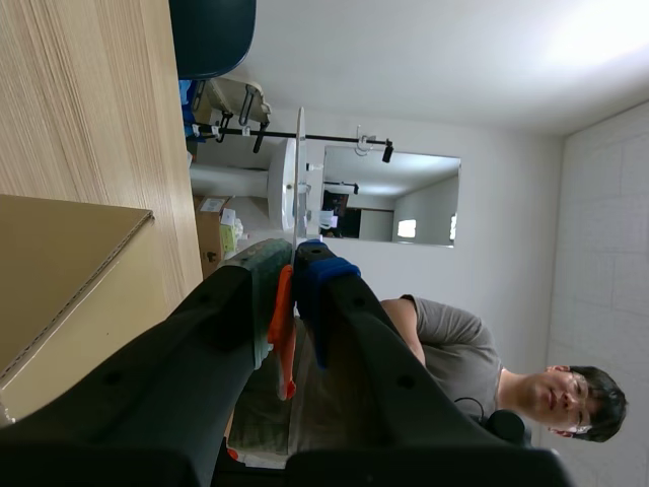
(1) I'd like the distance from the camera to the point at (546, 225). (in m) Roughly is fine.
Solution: 2.43 m.
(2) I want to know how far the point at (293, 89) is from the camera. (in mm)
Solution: 2160 mm.
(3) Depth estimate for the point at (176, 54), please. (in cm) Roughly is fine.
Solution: 47 cm.
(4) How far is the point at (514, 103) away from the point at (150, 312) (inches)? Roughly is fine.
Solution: 89 in.
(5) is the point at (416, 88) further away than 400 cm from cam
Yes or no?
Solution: No.
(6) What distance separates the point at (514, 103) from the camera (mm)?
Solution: 2055 mm.
